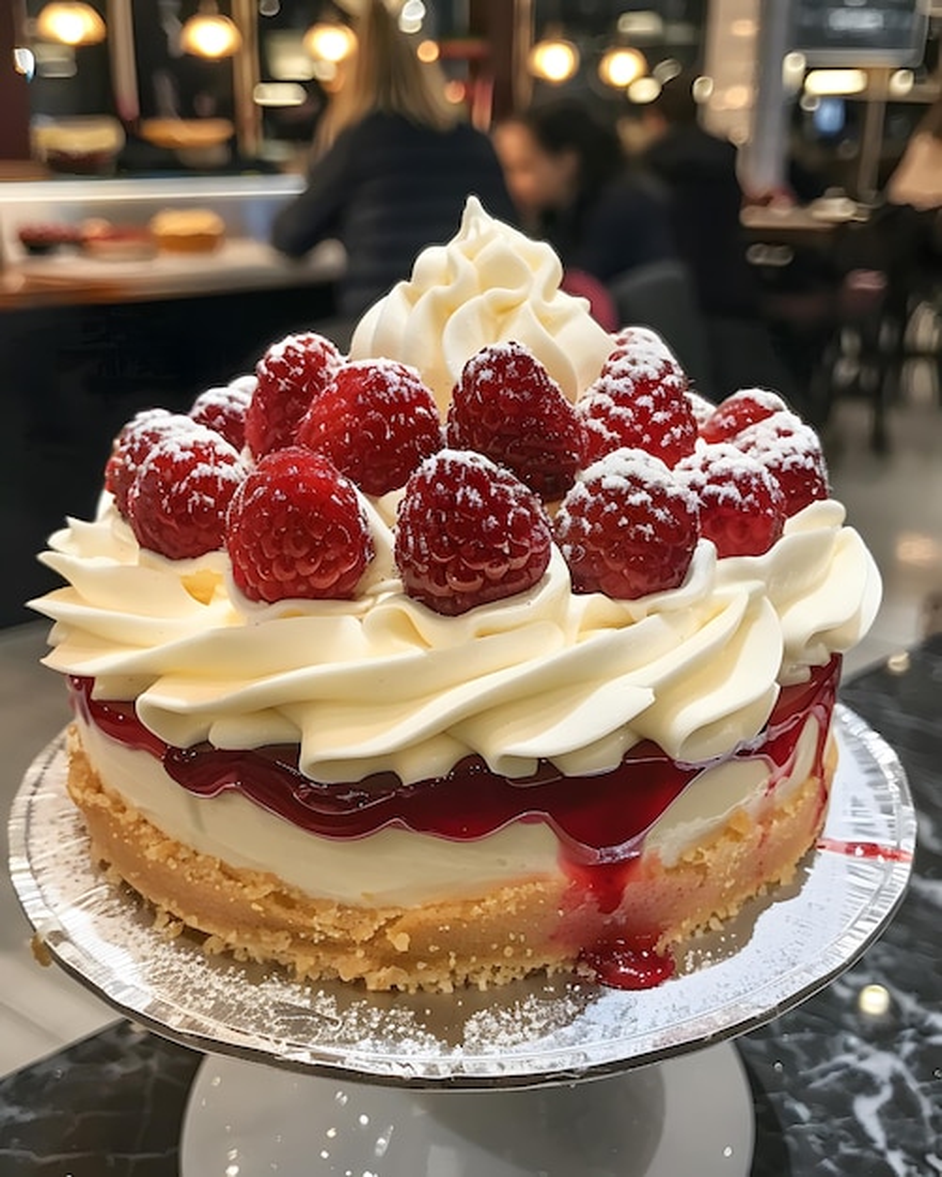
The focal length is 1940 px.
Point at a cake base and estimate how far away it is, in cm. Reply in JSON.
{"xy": [457, 922], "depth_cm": 31.9}
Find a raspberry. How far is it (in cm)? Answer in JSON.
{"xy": [469, 533], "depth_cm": 31.1}
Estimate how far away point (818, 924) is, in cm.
33.4
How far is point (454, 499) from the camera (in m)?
0.310
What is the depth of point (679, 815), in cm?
32.6
